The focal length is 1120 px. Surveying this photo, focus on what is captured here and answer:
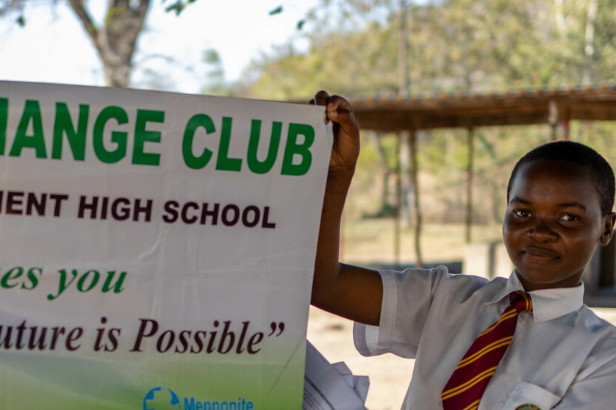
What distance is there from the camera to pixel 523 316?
224 centimetres

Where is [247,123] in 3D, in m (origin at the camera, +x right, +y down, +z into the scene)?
(-0.11, -0.14, 2.00)

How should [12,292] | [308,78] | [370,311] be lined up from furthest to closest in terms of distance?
[308,78] > [370,311] > [12,292]

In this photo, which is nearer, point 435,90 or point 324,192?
point 324,192

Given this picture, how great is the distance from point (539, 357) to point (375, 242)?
29.8 m

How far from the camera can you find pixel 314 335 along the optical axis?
45.8 feet

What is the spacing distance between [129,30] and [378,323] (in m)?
24.6

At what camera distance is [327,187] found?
86.7 inches

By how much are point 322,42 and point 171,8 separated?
133 feet

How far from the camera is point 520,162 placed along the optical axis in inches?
94.8

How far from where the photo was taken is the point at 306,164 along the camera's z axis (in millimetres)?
2062

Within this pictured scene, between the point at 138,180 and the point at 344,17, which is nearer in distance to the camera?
the point at 138,180

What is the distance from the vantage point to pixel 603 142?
151 feet

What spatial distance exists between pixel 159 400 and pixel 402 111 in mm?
16462

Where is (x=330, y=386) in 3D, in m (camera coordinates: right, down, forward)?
(0.04, 0.35, 2.14)

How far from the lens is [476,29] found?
47.2 meters

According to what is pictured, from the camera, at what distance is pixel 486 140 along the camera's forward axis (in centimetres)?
4055

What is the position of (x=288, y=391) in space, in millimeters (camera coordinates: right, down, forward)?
(-36, 342, 2038)

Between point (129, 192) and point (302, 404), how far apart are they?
522 millimetres

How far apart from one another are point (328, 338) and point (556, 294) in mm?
11846

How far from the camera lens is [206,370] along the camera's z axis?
1960 millimetres

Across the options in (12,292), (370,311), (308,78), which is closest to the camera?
(12,292)

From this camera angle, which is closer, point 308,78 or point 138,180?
point 138,180
